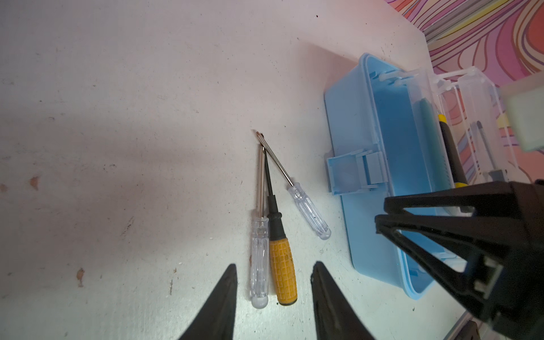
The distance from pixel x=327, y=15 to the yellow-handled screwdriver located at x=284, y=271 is 38.4 cm.
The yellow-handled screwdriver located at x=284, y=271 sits 18.1 cm from the camera.
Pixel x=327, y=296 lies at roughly 7.1 cm from the camera.
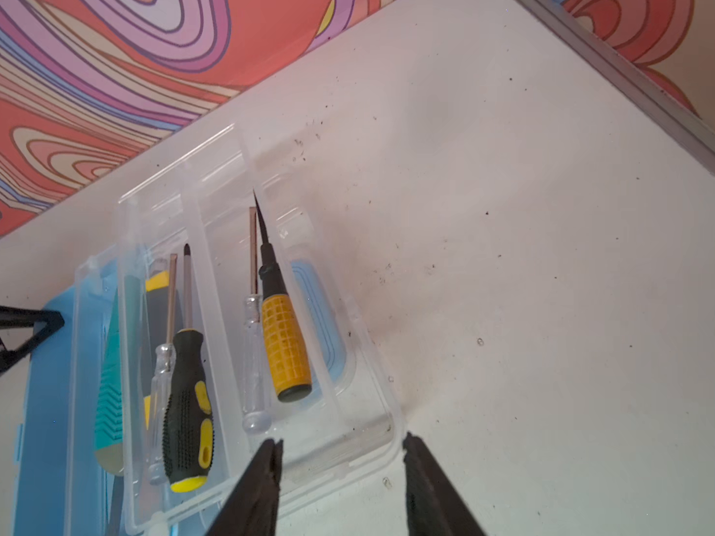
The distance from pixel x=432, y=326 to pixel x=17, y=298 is 62.7 cm.
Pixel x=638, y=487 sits 21.5 cm from the camera.
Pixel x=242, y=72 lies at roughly 51.9 cm from the camera.
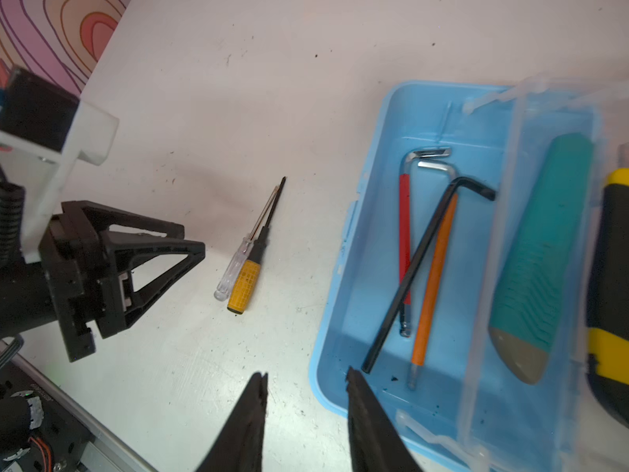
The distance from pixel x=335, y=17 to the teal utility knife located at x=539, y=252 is 38.9 cm.
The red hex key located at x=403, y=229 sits 27.3 cm from the camera.
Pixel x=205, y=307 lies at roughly 31.1 cm from the camera.
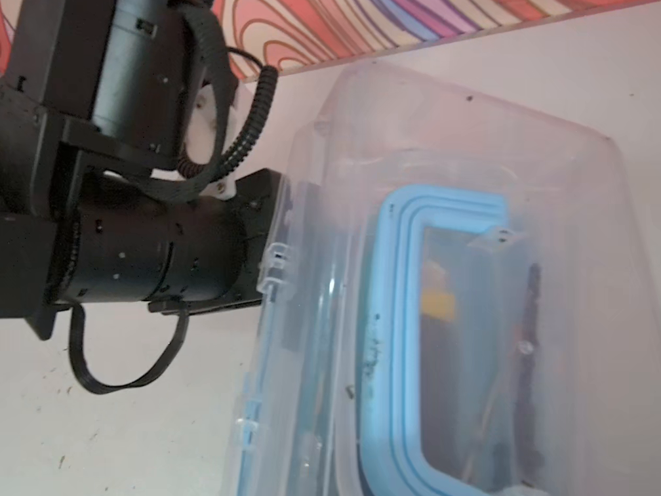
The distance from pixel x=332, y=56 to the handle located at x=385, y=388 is 49.7 cm.
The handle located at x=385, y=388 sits 19.2 cm from the camera.
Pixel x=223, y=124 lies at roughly 19.8 cm from the camera.
